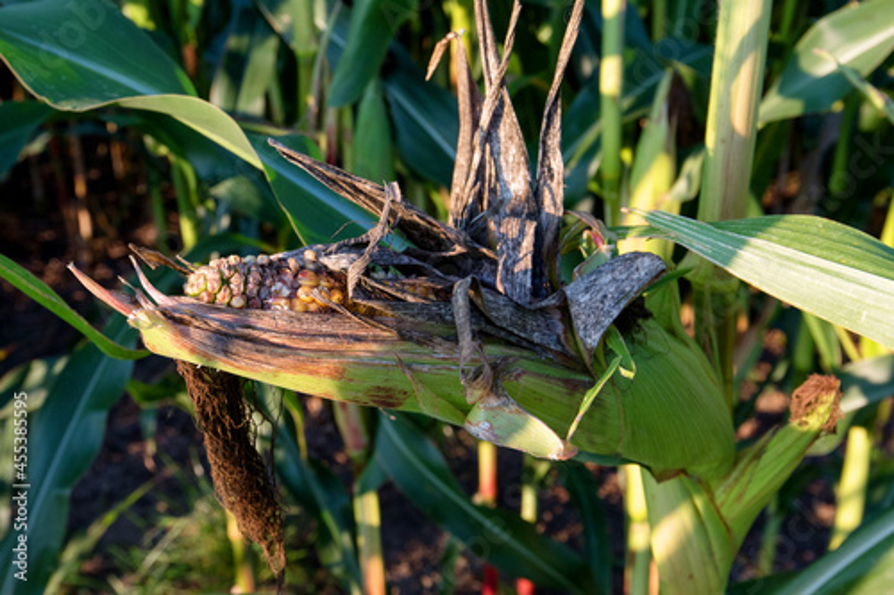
**Tell me the distance from the viewpoint to the diseased corn cob @ (294, 284). Give it in cm. Tell me briefly.**
It's roughly 30.8 cm from the lens.

